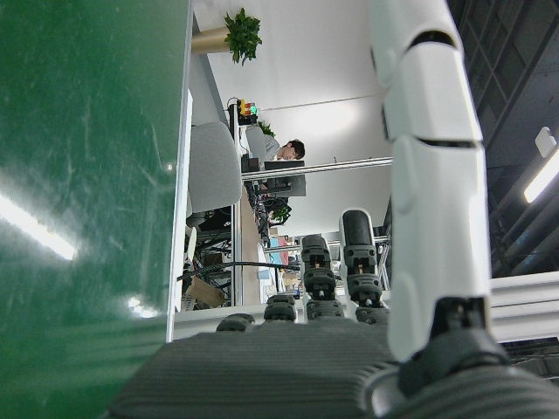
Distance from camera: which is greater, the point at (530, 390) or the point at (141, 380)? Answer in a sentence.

Between the point at (530, 390) and the point at (141, 380), the more distant from the lens is the point at (141, 380).

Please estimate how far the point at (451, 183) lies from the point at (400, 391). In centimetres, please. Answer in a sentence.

Taking depth into account, the point at (451, 183) and the point at (400, 391) are 3.8 cm apart.

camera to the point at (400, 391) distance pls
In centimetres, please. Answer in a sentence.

The camera depth at the point at (400, 391) is 7.3 cm.

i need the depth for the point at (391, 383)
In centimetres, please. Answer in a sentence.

The camera depth at the point at (391, 383) is 7.6 cm.

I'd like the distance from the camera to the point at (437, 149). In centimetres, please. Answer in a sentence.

Looking through the camera, the point at (437, 149) is about 7.2 cm away.

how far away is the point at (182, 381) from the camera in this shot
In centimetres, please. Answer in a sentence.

Measured from the camera, the point at (182, 381) is 8.1 cm away.

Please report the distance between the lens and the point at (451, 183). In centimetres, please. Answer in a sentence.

The point at (451, 183) has a depth from the camera of 7.0 cm.

